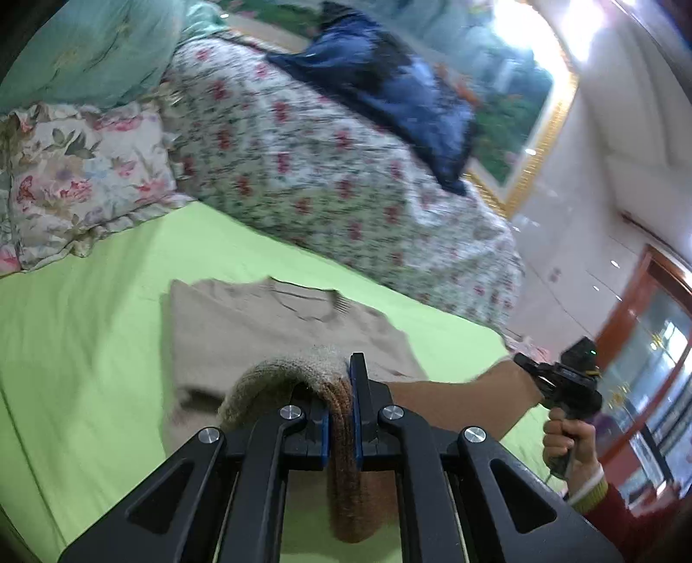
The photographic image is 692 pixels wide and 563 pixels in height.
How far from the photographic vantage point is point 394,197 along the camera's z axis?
2.016 feet

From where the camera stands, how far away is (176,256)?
0.378 meters

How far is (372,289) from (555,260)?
1489mm

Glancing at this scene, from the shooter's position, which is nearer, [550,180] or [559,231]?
[550,180]

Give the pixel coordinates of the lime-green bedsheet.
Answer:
(86, 355)

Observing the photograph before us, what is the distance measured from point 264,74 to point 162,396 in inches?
24.50

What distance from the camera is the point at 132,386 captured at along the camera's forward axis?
0.203 m

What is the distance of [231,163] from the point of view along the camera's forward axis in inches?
19.66

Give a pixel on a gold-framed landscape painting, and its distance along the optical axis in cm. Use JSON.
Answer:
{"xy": [519, 130], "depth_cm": 82.8}

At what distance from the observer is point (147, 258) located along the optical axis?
1.110 feet

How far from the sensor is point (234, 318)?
1.091ft

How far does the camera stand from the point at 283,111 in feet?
1.522

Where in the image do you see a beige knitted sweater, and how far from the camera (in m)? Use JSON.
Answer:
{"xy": [277, 334], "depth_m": 0.357}

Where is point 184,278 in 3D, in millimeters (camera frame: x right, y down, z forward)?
(-244, -21, 363)

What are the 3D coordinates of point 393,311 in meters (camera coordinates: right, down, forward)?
(0.131, 0.049, 0.675)

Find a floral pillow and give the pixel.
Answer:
(78, 182)

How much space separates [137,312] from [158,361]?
8.0 cm

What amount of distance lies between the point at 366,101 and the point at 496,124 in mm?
693

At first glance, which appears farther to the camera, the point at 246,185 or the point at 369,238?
the point at 369,238

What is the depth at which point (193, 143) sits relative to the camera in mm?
459

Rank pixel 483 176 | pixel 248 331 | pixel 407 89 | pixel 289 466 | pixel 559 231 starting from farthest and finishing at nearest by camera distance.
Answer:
pixel 559 231 > pixel 483 176 > pixel 407 89 > pixel 248 331 > pixel 289 466
